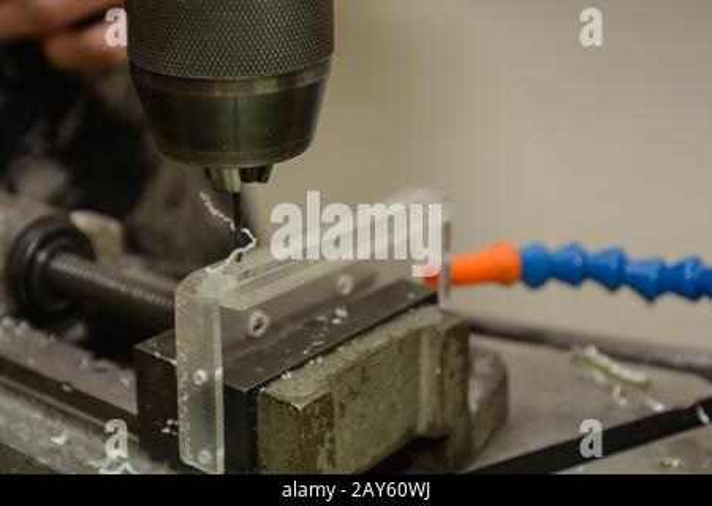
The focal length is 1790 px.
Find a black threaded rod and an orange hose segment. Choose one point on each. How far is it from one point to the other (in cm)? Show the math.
Black threaded rod: at (109, 291), depth ≈ 78.9 cm
Orange hose segment: at (486, 266), depth ≈ 82.1 cm
Difference in the image plane ≈ 16.9 cm
Depth difference = 82.1 − 78.9 = 3.2 cm
Distance = √(difference in the image plane² + depth difference²) = √(16.9² + 3.2²) = 17.2 cm
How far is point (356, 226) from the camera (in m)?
0.735
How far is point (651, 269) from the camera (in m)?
0.782
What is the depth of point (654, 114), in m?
1.037
